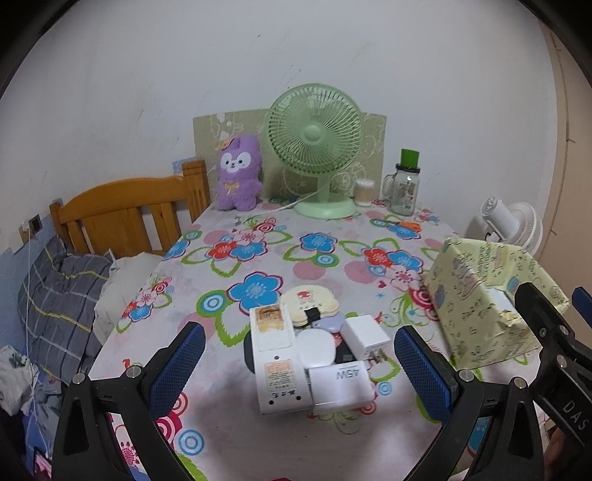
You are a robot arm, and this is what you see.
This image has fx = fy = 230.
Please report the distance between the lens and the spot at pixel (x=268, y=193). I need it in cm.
~69.4 centimeters
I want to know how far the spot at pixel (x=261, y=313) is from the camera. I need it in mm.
~239 millimeters
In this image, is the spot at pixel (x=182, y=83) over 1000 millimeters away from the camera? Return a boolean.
false
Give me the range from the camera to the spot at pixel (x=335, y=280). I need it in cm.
~35.1 centimeters
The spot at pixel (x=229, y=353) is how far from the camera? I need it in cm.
~23.8 centimeters
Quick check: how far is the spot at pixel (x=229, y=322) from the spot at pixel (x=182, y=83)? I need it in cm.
~70.8 centimeters
